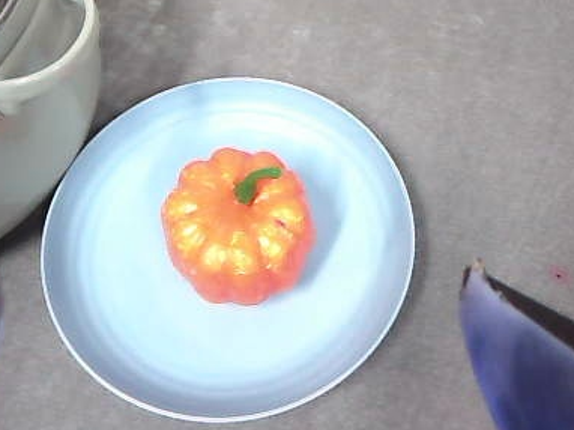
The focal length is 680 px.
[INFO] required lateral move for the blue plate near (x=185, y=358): left
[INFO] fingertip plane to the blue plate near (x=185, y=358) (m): 0.17
